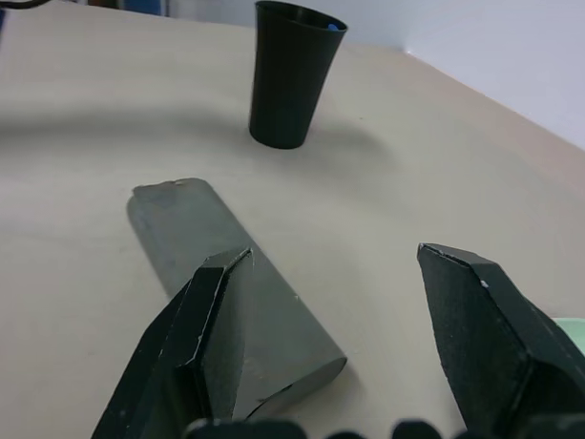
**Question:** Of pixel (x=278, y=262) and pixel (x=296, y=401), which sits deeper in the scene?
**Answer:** pixel (x=278, y=262)

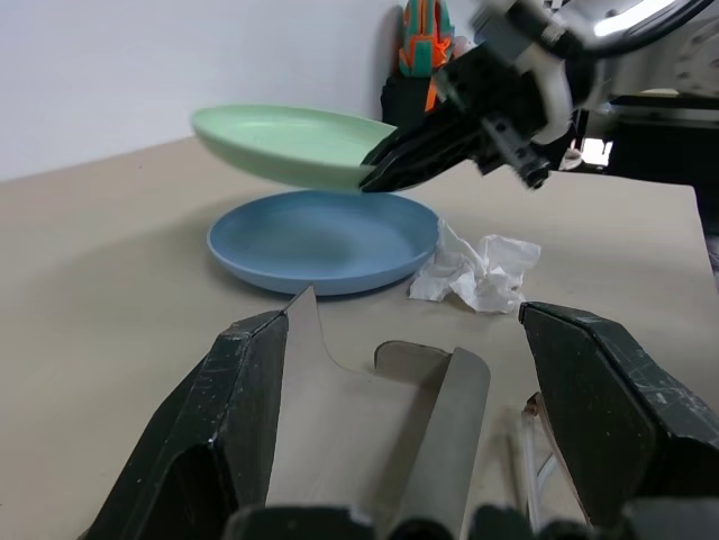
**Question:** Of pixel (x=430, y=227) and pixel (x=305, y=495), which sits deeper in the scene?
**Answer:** pixel (x=430, y=227)

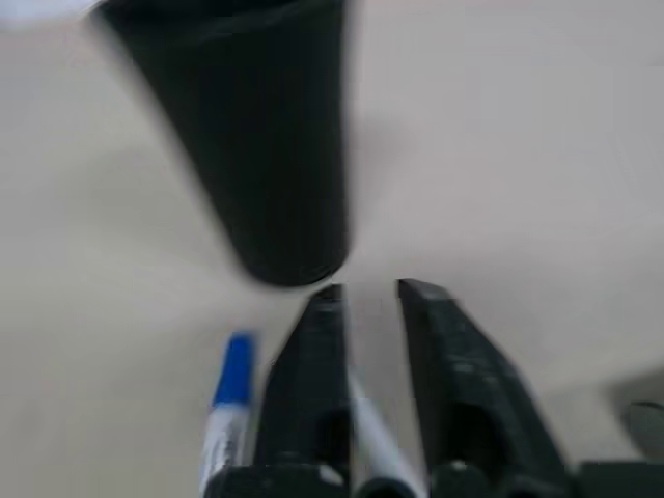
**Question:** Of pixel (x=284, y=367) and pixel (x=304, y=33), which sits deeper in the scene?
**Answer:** pixel (x=304, y=33)

